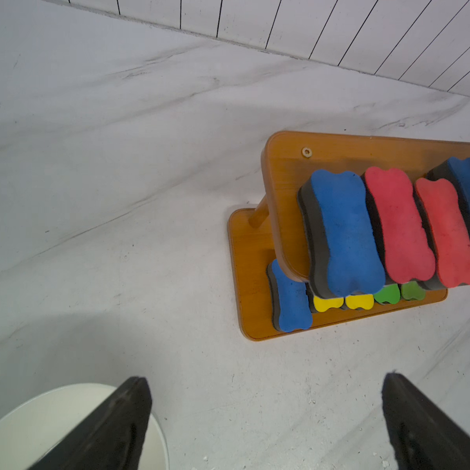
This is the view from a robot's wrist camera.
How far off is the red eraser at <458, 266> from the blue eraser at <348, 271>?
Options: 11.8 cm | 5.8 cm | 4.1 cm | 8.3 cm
8.3 cm
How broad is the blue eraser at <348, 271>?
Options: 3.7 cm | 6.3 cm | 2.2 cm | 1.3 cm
3.7 cm
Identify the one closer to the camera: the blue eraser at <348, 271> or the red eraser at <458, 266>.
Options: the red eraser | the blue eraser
the blue eraser
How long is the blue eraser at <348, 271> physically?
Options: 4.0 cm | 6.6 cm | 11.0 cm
6.6 cm
